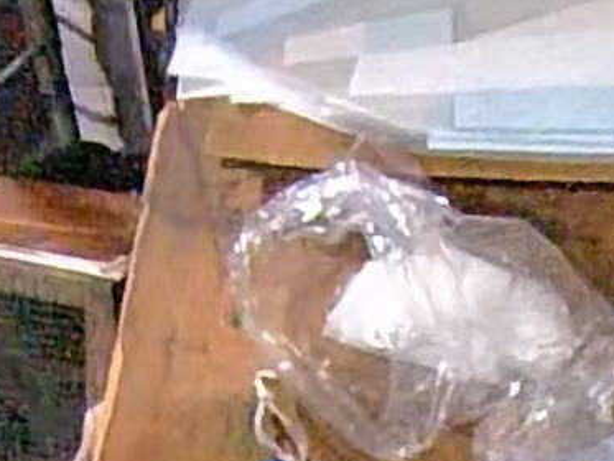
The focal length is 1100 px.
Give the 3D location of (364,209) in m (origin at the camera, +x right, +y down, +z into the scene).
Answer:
(0.038, -0.014, 0.713)

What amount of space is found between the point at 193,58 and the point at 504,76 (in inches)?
10.29

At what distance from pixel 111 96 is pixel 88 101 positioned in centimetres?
6.3

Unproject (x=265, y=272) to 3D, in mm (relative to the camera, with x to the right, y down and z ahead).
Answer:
(-30, 31, 804)

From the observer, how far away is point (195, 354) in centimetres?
77.8

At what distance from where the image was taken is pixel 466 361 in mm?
747

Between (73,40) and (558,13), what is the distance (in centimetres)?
118.9

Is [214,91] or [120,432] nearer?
[120,432]

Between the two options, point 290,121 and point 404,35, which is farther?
point 404,35

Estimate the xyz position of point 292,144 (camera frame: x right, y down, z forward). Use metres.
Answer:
(-0.012, -0.068, 0.861)

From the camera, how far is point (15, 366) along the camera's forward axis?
120.9 centimetres

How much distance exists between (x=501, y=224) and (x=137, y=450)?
0.293 metres

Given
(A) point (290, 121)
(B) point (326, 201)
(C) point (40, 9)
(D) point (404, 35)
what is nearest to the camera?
(B) point (326, 201)

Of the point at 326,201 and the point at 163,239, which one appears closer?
the point at 326,201

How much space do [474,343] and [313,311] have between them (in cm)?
12.0

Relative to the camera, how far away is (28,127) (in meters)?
1.844

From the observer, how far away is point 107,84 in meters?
2.001

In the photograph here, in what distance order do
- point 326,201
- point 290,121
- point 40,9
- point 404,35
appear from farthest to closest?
point 40,9, point 404,35, point 290,121, point 326,201

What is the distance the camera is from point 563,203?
0.834 meters

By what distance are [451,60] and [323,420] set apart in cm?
36.8

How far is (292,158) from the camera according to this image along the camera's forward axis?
85.6 centimetres

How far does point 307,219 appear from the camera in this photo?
28.77 inches

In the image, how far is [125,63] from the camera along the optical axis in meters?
1.923
